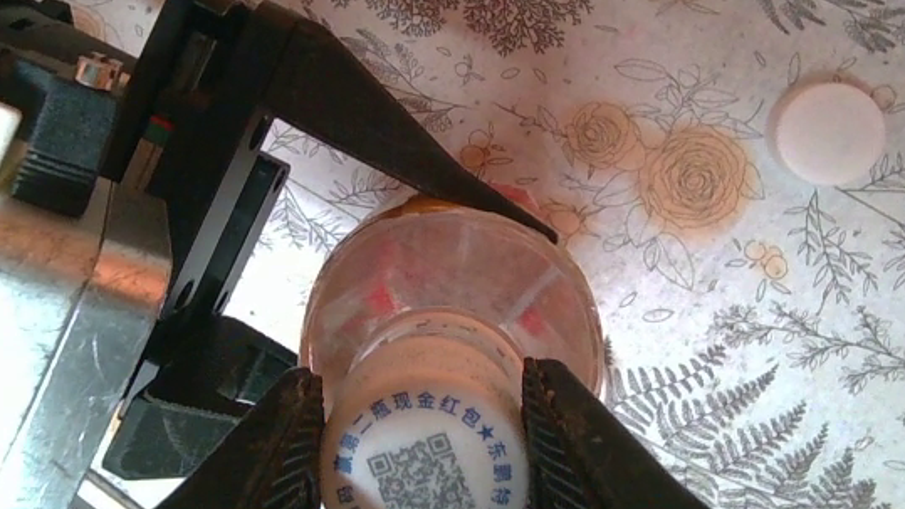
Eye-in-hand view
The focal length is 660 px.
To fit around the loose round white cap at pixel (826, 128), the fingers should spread 4.1 centimeters.
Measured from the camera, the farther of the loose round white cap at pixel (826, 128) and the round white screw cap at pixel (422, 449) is the loose round white cap.
